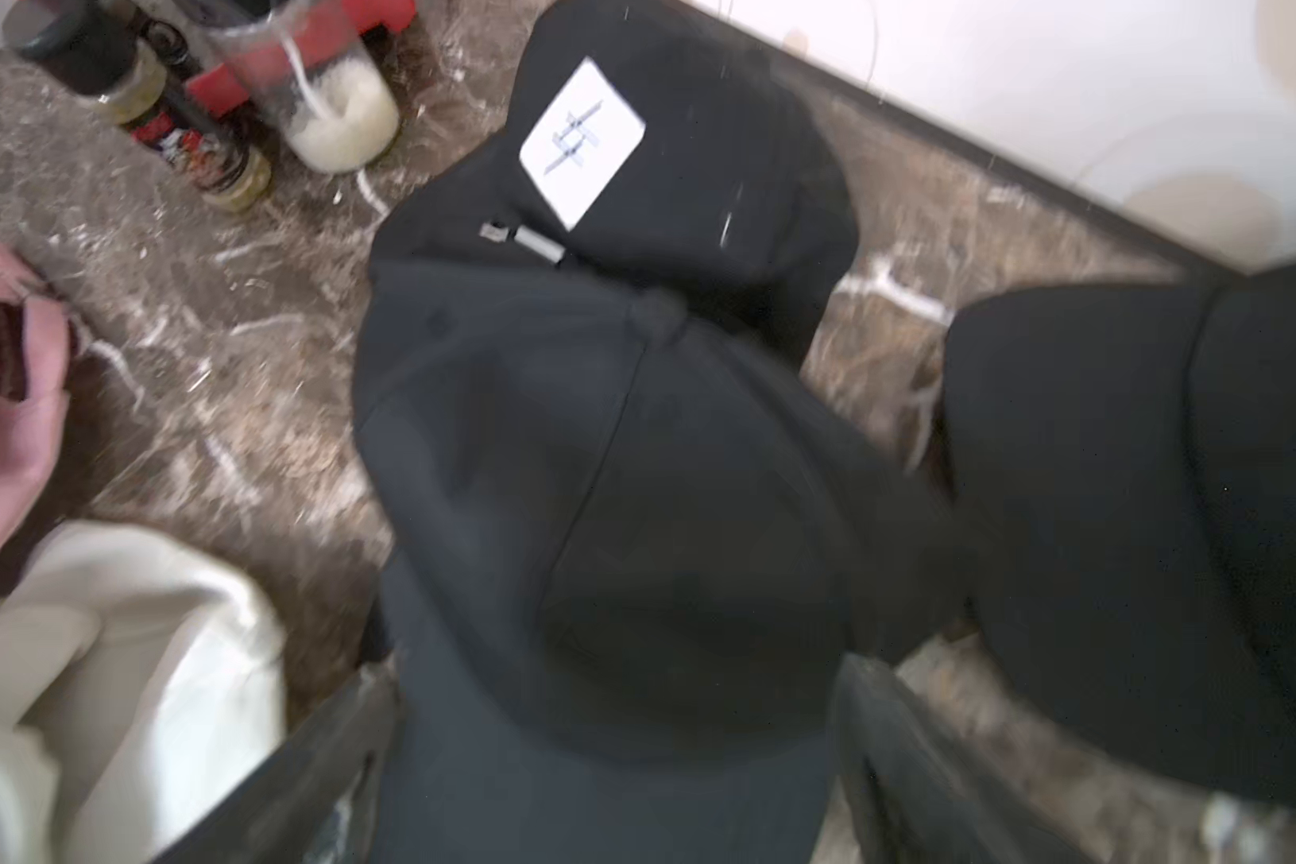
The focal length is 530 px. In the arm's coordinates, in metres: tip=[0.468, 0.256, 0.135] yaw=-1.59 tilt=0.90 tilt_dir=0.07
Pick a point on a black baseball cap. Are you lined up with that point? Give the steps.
Black baseball cap: at (656, 534)
Spot straight below the gripper: (634, 681)
Offset right in the picture: about 0.005 m
Offset up in the picture: about 0.030 m
Picture right, in the arm's axes = (cos(yaw), sin(yaw)) = (cos(-1.59), sin(-1.59)) = (-0.019, -1.000)
Picture up, in the arm's axes = (-sin(yaw), cos(yaw)) = (1.000, -0.019)
Move = offset right * picture right + offset up * picture up = 0.005 * (-0.019, -1.000) + 0.030 * (1.000, -0.019) = (0.030, -0.006) m
Target = tip + move = (0.468, 0.256) + (0.030, -0.006) = (0.498, 0.250) m
Distance to move = sqrt(0.030^2 + (-0.006)^2) = 0.031 m
Lined up (within 0.02 m)? 0.031 >= 0.02, so no
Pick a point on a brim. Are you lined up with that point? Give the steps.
Brim: at (1107, 603)
Spot straight below the gripper: (634, 681)
Offset right in the picture: about 0.151 m
Offset up in the picture: about 0.021 m
Picture right, in the arm's axes = (cos(yaw), sin(yaw)) = (cos(-1.59), sin(-1.59)) = (-0.019, -1.000)
Picture up, in the arm's axes = (-sin(yaw), cos(yaw)) = (1.000, -0.019)
Move = offset right * picture right + offset up * picture up = 0.151 * (-0.019, -1.000) + 0.021 * (1.000, -0.019) = (0.018, -0.151) m
Target = tip + move = (0.468, 0.256) + (0.018, -0.151) = (0.486, 0.105) m
Distance to move = sqrt(0.018^2 + (-0.151)^2) = 0.152 m
Lined up (within 0.02 m)? 0.152 >= 0.02, so no
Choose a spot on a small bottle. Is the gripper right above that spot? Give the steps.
Small bottle: at (63, 34)
Spot straight below the gripper: (634, 681)
Offset right in the picture: about -0.240 m
Offset up in the picture: about 0.221 m
Picture right, in the arm's axes = (cos(yaw), sin(yaw)) = (cos(-1.59), sin(-1.59)) = (-0.019, -1.000)
Picture up, in the arm's axes = (-sin(yaw), cos(yaw)) = (1.000, -0.019)
Move = offset right * picture right + offset up * picture up = -0.240 * (-0.019, -1.000) + 0.221 * (1.000, -0.019) = (0.226, 0.236) m
Target = tip + move = (0.468, 0.256) + (0.226, 0.236) = (0.694, 0.492) m
Distance to move = sqrt(0.226^2 + 0.236^2) = 0.327 m
Lined up (within 0.02 m)? 0.327 >= 0.02, so no
